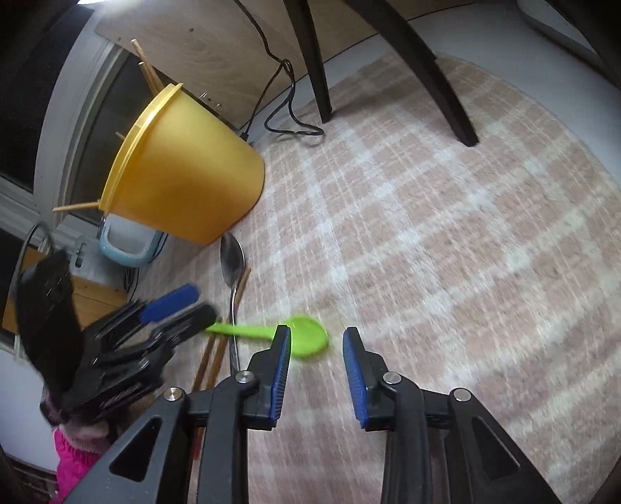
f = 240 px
Along the depth axis, pixel x=335, y=412 lies beyond pixel x=384, y=377 by 39mm.
For pixel x=444, y=362 versus pixel x=389, y=421, the deeper object is pixel x=444, y=362.
Along the camera's viewing axis, pixel x=116, y=330 is 147mm out.
A straight line from pixel x=389, y=421 to pixel x=401, y=367 would be 47mm long.
Pixel x=235, y=395 appears at a camera distance of 64mm.
